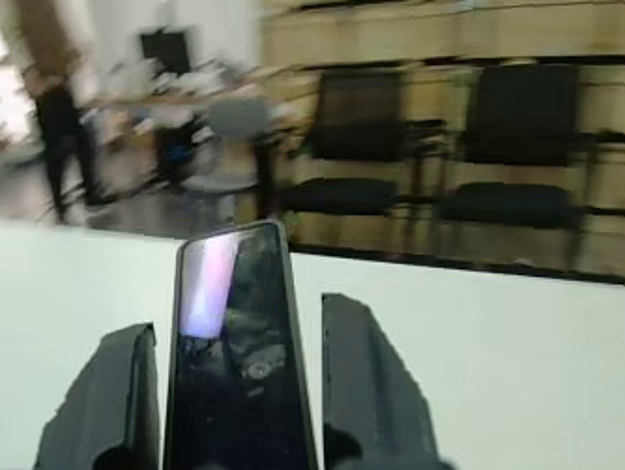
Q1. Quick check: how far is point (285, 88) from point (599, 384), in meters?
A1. ~2.85 m

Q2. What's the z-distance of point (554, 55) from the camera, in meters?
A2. ~2.50 m

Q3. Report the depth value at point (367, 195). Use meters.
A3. ~2.36 m

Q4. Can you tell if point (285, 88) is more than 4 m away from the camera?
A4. no

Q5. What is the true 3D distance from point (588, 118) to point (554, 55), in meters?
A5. ~0.28 m

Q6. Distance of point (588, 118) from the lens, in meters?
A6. ~2.48 m

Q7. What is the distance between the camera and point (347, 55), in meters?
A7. ~2.98 m

